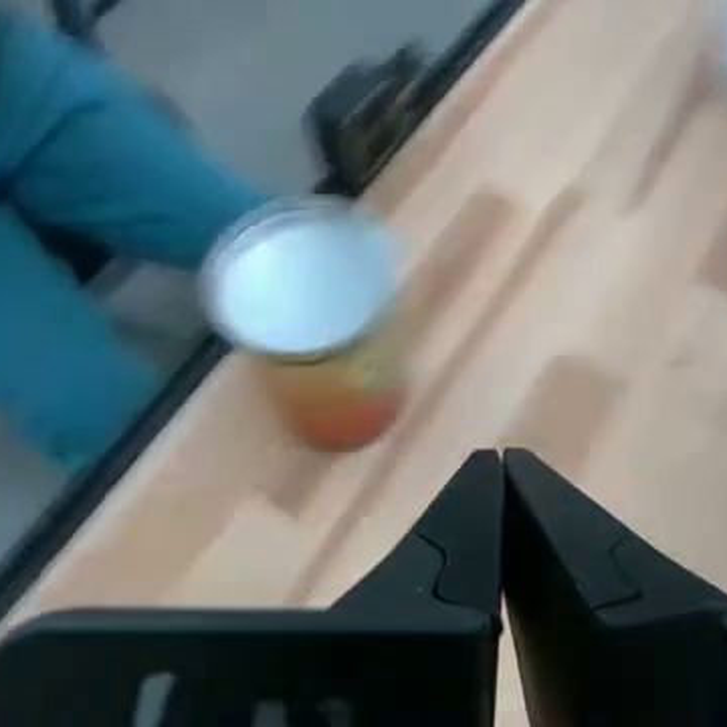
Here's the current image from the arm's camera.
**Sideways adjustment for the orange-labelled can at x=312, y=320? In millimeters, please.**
left: 55 mm

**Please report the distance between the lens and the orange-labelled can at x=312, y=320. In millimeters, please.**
approximately 230 mm

